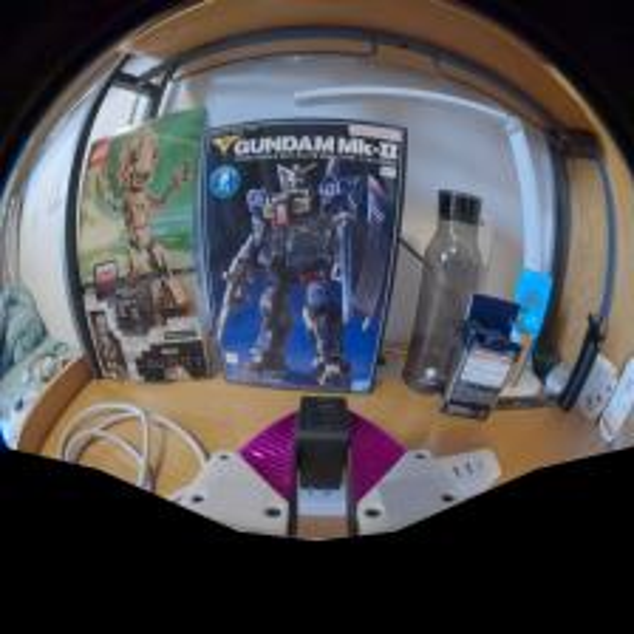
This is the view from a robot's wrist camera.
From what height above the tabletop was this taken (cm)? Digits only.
20.7

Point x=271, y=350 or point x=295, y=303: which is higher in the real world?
point x=295, y=303

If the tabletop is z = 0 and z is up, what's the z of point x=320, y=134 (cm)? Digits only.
28.4

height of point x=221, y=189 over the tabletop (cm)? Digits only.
23.4

